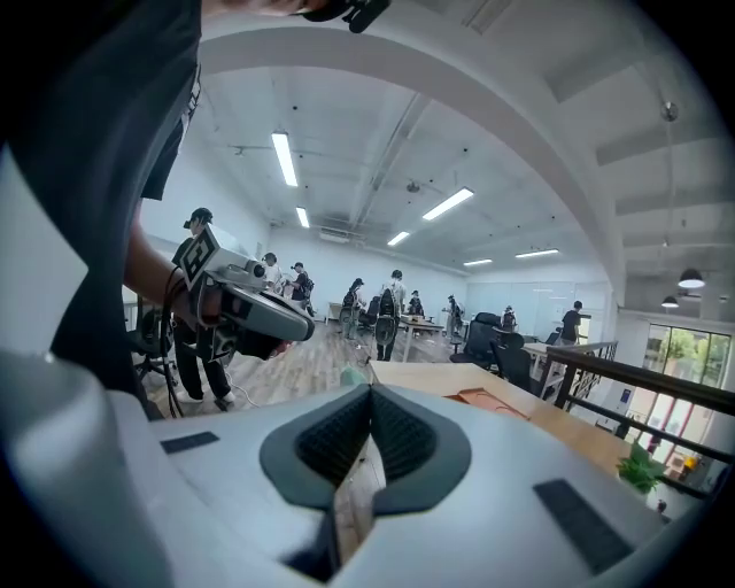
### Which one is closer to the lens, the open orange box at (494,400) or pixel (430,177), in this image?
Should be the open orange box at (494,400).

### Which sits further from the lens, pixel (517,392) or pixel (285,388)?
Pixel (285,388) is farther.

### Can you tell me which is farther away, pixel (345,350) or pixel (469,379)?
Pixel (345,350).

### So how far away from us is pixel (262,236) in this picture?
Depth: 4.71 metres.

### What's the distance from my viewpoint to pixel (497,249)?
The camera is 5.31 metres from pixel (497,249).

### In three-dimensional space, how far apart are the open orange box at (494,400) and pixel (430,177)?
approx 3.82 metres

